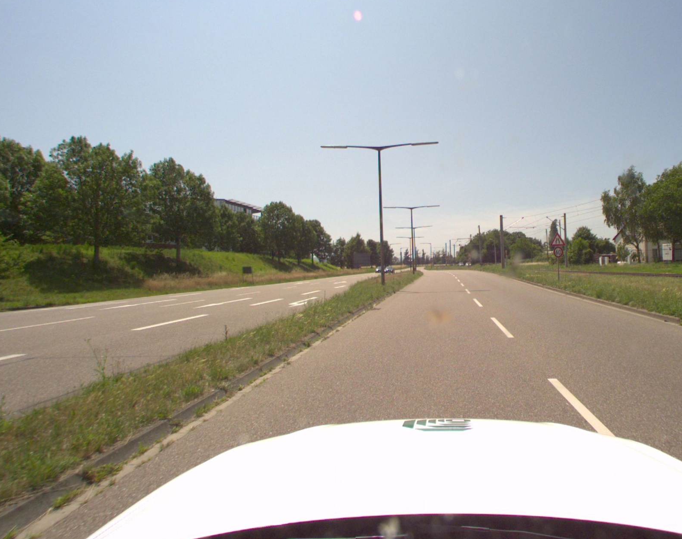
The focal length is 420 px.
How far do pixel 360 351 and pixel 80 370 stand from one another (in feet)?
13.4

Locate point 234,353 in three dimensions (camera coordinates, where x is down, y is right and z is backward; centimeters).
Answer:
(128, -153, -695)

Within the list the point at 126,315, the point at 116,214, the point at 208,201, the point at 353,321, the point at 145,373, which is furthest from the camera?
the point at 208,201

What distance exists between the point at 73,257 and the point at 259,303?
26.6 m

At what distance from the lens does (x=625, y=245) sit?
54.8 m

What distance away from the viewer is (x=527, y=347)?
6.69 m

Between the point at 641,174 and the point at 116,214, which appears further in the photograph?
the point at 641,174

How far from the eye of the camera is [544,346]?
6699mm

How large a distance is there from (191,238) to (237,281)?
461 inches

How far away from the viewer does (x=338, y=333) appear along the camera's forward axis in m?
9.33

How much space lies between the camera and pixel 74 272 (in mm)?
34637

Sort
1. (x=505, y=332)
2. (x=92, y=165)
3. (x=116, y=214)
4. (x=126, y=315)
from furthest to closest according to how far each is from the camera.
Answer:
(x=116, y=214)
(x=92, y=165)
(x=126, y=315)
(x=505, y=332)

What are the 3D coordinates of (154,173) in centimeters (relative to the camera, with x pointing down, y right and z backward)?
(-936, -1744, -4562)

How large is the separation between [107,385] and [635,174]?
57166 millimetres

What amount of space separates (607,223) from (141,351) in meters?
56.0

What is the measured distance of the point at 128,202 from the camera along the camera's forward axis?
40.3m

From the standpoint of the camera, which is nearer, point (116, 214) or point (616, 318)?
point (616, 318)

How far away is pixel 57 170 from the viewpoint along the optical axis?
3517 cm

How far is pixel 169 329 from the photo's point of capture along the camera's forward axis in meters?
11.4

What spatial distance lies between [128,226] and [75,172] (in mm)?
6786

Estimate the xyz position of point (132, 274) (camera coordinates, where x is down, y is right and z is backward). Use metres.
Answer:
(0.35, -16.88, -40.13)

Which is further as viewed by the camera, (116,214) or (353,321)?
(116,214)

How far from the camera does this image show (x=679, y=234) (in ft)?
146
